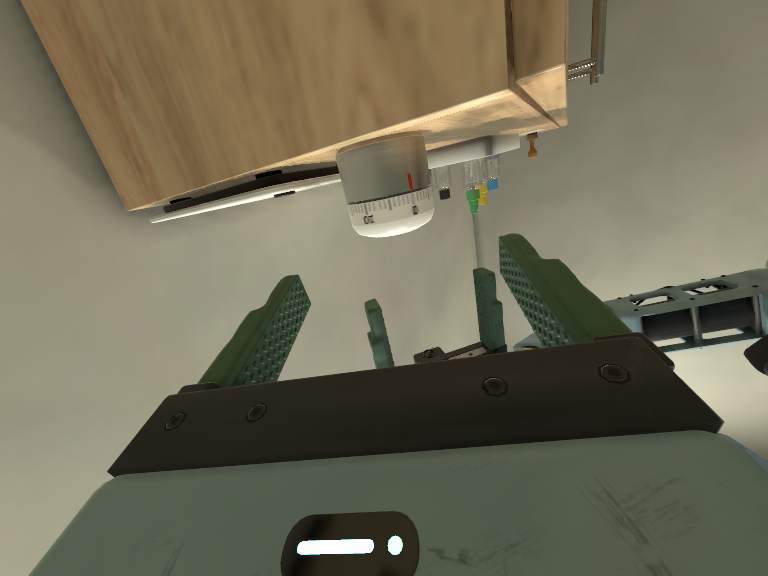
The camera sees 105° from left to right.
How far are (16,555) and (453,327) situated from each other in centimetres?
125.7

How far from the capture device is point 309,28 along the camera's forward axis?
0.499ft

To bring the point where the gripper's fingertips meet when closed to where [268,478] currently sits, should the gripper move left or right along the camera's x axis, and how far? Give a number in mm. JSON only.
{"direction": "left", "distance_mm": 27}

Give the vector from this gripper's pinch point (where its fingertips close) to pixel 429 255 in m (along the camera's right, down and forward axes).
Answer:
(0.163, -0.113, 0.948)

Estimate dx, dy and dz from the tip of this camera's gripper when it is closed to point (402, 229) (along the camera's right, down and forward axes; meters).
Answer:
(0.006, -0.031, 0.045)

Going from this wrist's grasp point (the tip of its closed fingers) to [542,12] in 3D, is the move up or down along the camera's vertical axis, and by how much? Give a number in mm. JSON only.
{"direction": "up", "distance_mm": 94}

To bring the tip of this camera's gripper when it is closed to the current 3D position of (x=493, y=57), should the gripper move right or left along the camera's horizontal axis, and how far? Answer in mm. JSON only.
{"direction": "right", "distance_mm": 38}

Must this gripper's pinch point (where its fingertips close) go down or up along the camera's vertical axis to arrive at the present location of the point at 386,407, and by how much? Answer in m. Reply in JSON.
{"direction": "down", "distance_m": 0.031}

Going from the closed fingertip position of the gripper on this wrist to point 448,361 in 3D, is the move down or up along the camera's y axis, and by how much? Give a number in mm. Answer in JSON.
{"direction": "down", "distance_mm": 24}

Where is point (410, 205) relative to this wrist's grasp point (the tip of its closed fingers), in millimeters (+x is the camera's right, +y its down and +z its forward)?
(10, -45, 38)

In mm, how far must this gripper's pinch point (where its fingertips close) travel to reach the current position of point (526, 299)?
64

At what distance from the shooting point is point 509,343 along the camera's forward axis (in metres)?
1.794

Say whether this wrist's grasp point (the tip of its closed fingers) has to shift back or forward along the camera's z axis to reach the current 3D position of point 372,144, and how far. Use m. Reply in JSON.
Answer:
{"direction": "forward", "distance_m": 0.024}

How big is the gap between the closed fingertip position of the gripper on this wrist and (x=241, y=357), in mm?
81

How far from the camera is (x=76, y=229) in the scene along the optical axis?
30.7cm

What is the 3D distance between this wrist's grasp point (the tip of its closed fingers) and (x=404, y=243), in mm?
791

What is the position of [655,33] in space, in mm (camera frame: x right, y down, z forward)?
(950, -891, 1035)

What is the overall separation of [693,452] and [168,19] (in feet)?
1.018

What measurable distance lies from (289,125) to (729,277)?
23.84 inches

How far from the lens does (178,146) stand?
0.242m
